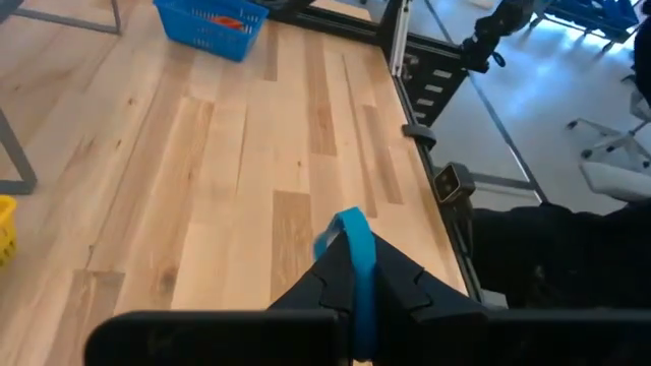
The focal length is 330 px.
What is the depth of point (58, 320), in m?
0.257
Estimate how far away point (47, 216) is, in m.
0.305
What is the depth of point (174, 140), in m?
0.405
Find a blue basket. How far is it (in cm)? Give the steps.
Pixel: (212, 23)
Edge pixels: (164, 31), (259, 31)
Size in the image = 259 - 164 = 95 px
Actual size ≈ 15.1 cm
Depth = focal length · actual size / size in the image = 330 · 15.1 / 95 = 52.5 cm
